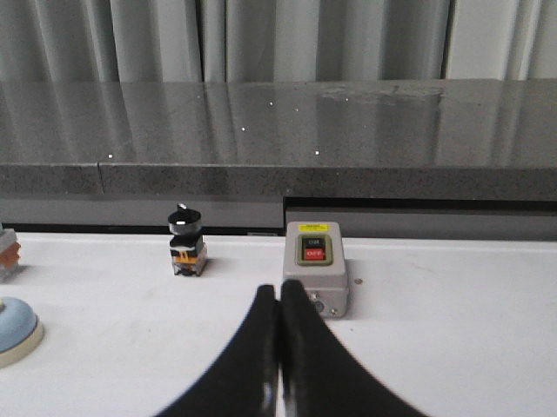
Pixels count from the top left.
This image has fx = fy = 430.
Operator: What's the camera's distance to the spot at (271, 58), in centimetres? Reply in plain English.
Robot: The depth is 109.7cm.
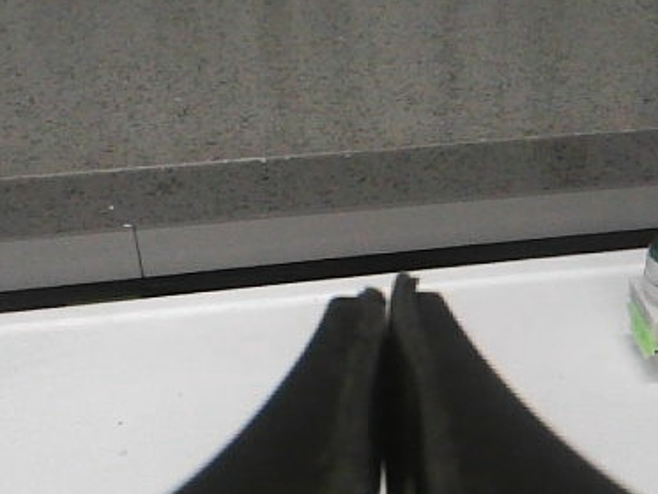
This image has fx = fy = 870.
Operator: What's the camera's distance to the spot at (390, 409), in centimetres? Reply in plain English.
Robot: The depth is 11.2cm.
